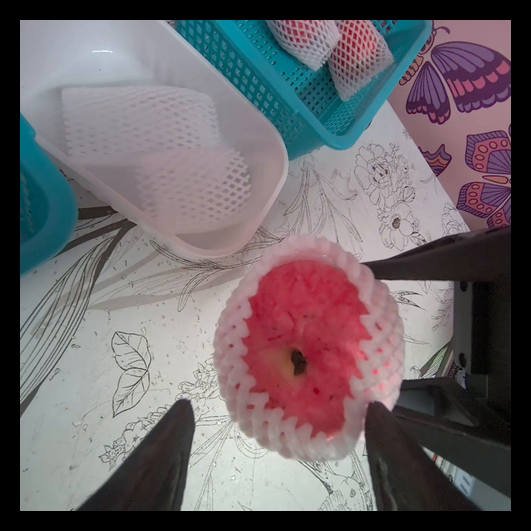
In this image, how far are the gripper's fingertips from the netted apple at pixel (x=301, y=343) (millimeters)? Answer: Roughly 24 millimetres
